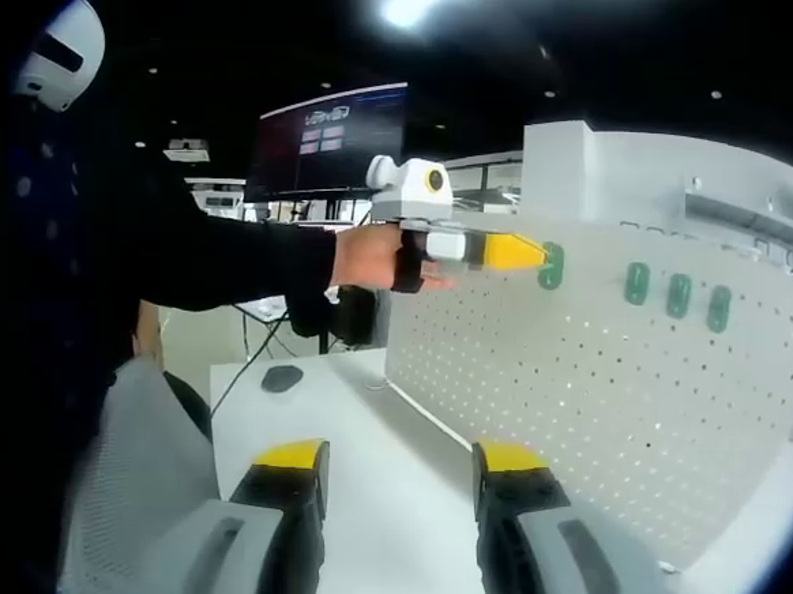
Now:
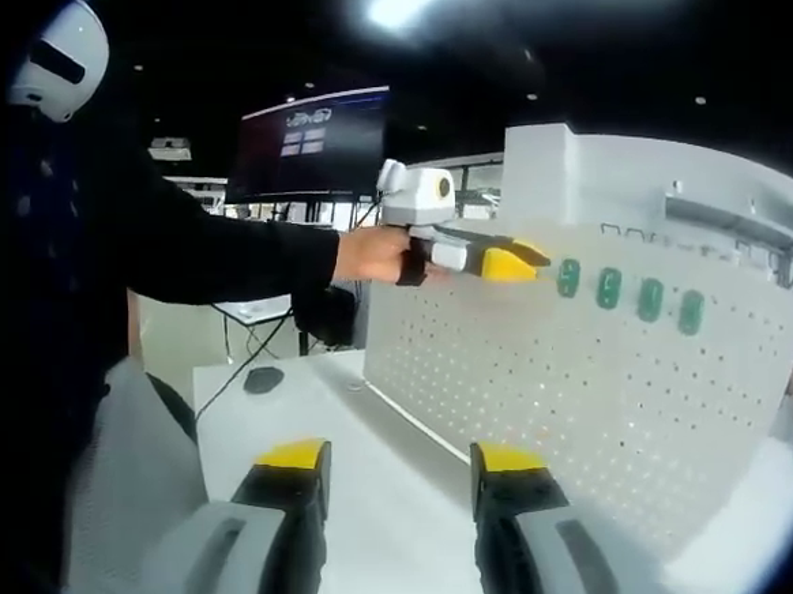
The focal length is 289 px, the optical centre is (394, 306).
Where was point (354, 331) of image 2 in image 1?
[375, 330]
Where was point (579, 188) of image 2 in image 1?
[599, 186]
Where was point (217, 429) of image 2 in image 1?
[232, 427]
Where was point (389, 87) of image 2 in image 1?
[407, 84]
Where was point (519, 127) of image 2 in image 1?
[538, 125]
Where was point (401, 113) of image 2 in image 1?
[419, 111]
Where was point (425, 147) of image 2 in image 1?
[445, 146]
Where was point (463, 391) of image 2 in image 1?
[486, 391]
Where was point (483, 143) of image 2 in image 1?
[502, 142]
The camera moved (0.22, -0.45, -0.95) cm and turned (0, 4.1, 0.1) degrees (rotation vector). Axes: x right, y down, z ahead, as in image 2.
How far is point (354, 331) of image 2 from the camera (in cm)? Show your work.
Same point in image 1: (375, 330)
Lens distortion: small
Corrected for the turn = (375, 330) rotated by (0, -4.1, -0.1) degrees = (354, 330)
Disparity in y = 330 - 331 = -1 px, too small to triangulate
Depth by eye ≈ 271.3 cm
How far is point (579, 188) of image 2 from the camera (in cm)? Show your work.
Same point in image 1: (599, 186)
Lens distortion: too large to triangulate
Depth by eye ≈ 219.0 cm
